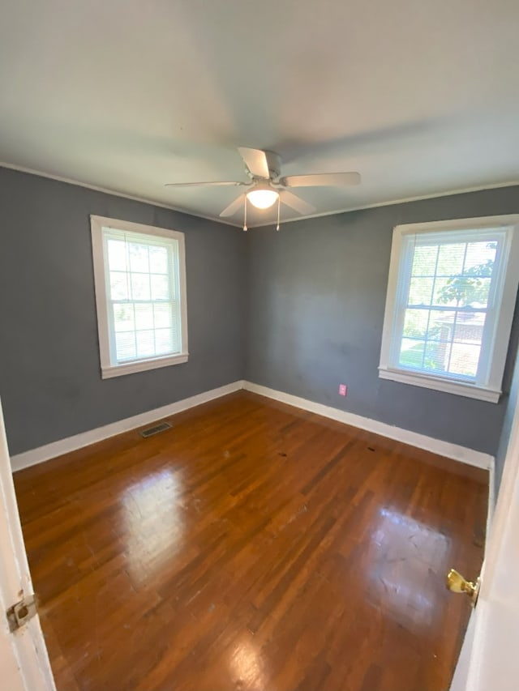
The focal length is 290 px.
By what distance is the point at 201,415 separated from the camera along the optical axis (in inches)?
136

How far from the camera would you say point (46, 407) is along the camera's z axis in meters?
2.48

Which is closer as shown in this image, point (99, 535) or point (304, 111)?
point (304, 111)

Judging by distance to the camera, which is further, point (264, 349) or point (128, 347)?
point (264, 349)

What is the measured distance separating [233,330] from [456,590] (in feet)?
11.9

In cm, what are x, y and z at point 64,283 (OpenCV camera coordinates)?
(-168, -53, 246)

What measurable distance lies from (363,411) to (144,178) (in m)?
3.09

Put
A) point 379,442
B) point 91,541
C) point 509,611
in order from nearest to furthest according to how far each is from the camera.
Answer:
point 509,611 → point 91,541 → point 379,442

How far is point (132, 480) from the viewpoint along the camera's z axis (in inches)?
89.8

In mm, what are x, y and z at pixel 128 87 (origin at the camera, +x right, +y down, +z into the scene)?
(-588, -1158, 1286)

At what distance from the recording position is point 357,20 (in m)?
0.95

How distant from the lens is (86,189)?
250cm

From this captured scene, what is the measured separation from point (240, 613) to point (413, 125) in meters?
2.59

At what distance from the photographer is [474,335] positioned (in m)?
2.50

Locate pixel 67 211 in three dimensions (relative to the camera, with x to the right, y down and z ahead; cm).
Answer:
(-162, -114, 242)

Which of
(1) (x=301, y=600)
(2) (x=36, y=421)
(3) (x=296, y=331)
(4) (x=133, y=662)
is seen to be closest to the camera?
(4) (x=133, y=662)

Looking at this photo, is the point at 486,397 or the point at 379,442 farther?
the point at 379,442

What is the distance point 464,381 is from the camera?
8.39 feet

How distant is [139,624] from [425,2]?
8.51ft

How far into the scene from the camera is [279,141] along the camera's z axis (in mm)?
1703

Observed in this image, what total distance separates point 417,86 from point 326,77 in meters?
0.40

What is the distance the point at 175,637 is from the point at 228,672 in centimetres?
27

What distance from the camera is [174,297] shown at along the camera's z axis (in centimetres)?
332
